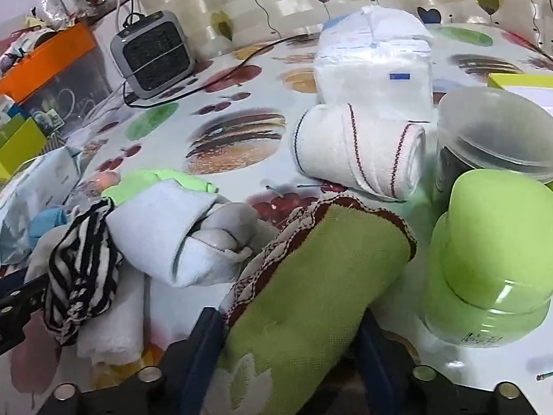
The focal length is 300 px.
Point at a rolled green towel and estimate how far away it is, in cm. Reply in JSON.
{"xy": [310, 303], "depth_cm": 10.3}
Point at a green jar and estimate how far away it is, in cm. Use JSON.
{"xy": [501, 264], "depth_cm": 6.8}
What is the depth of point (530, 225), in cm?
6.9
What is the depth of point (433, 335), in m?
0.12
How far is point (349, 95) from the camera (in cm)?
19.8
